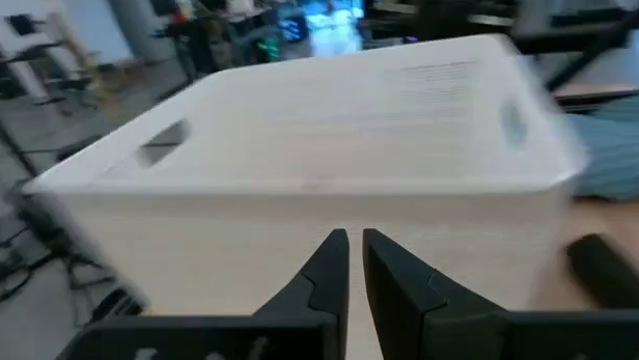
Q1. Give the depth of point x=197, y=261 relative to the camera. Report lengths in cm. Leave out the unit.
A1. 23.0

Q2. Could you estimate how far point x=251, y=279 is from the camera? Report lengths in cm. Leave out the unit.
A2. 22.8

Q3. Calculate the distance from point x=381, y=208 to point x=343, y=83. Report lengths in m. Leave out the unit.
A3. 0.281

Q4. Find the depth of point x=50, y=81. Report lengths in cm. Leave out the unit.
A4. 403.9

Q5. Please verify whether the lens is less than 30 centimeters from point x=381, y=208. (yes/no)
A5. yes

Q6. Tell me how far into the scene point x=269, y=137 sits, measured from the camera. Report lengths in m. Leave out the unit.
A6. 0.457

